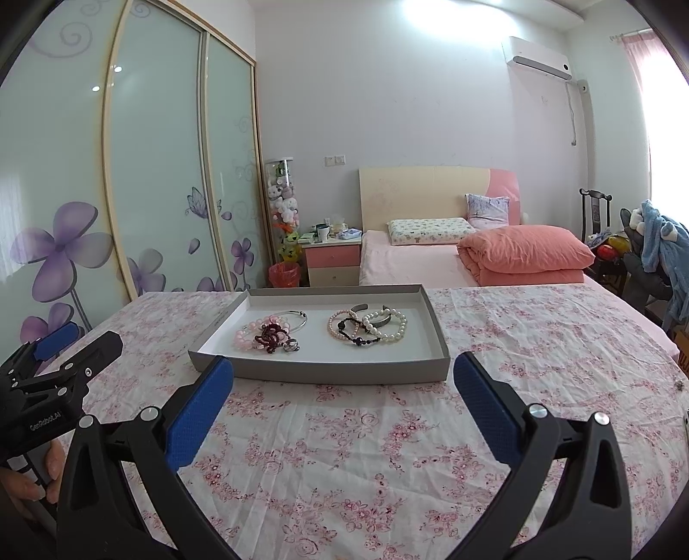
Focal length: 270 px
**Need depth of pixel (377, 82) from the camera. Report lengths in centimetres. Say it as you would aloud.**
One hundred eighty-five centimetres

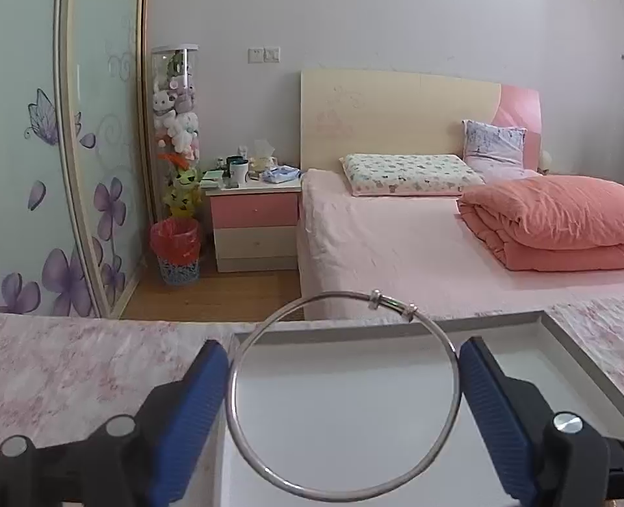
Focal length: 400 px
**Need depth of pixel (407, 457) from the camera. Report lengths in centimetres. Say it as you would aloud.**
Twenty-seven centimetres

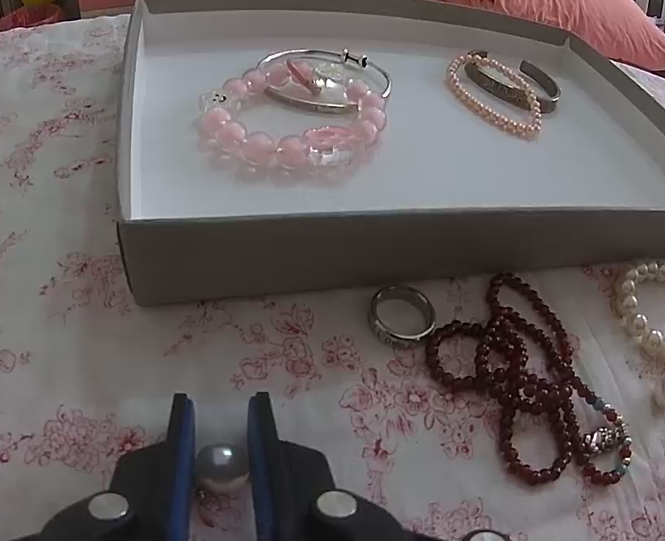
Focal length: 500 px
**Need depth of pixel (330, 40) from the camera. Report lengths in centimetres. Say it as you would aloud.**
Twenty-nine centimetres

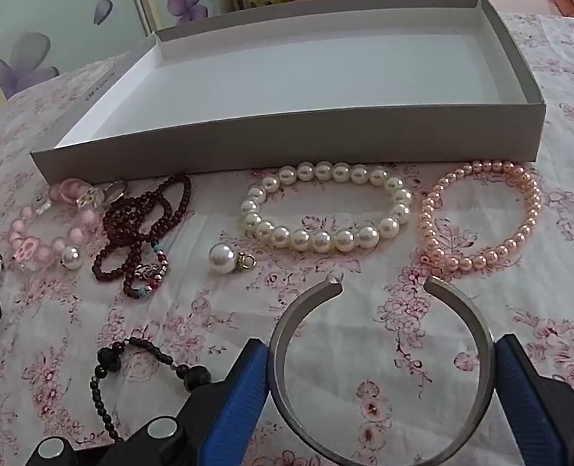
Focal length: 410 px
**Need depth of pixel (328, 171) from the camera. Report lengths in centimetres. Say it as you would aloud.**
Twenty centimetres

